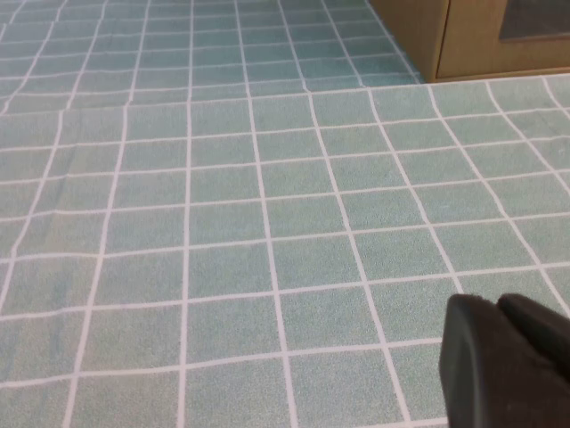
If I'm looking through this camera, how far away is the spot at (396, 300)? A rough figure will do. Say it as you would aloud. Answer: Twenty-seven centimetres
depth of the spot at (44, 353)
A rough figure will do. Say it as you would aloud. Answer: Twenty-five centimetres
I want to know how far the spot at (58, 225) is from the camera. A rough figure will do. Say it as you would aloud. Answer: Thirty-two centimetres
In this picture, how far from the camera is the spot at (195, 38)? A rough figure will do. Say it as you would aloud. Answer: Fifty-two centimetres
For the log: distance between the spot at (396, 300) and the spot at (476, 42)? A rough figure will do. Say it as you would aloud. Answer: Twenty-five centimetres
